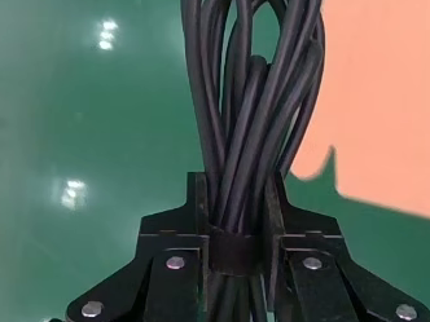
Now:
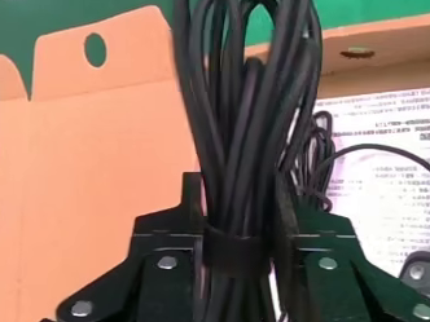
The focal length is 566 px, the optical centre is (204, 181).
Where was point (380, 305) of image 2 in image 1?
on the gripper
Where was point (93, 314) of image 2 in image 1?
on the gripper
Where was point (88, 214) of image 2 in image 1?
out of view
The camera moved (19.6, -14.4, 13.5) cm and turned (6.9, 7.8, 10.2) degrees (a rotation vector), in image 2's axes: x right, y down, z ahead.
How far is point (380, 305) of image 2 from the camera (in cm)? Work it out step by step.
Match in image 1: it moves with the camera, so can't triangulate
Estimated depth: about 11.1 cm
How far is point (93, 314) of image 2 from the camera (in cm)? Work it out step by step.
Match in image 1: it moves with the camera, so can't triangulate
Estimated depth: about 10.7 cm
